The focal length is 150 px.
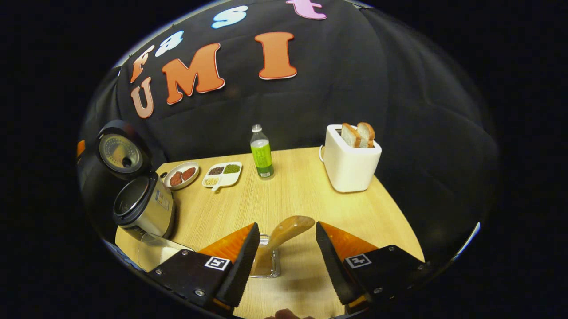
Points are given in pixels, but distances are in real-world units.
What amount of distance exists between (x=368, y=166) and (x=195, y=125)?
2.595ft

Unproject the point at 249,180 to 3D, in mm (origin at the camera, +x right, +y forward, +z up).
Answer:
(-134, 508, -75)

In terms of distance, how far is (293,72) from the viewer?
506 mm

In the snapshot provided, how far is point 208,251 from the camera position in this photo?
0.077 m

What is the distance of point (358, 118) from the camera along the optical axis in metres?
0.638

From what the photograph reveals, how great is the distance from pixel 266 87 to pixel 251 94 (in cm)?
7.2

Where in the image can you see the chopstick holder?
[266,266]

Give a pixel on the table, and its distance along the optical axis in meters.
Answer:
[302,191], 0.432 meters

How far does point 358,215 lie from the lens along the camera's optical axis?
0.312 m

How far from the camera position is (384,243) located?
0.718 ft

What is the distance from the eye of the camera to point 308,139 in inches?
27.98

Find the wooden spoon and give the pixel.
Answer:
[284, 235]

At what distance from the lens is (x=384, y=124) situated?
2.116 ft

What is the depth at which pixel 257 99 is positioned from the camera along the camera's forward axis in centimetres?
57.7

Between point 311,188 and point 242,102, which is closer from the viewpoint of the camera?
point 311,188

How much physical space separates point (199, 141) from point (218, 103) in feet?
0.896

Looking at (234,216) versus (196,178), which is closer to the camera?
(234,216)

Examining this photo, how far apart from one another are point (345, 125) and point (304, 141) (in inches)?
13.35

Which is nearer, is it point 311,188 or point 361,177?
point 361,177

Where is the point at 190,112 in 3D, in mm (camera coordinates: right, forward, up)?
(-496, 577, 298)
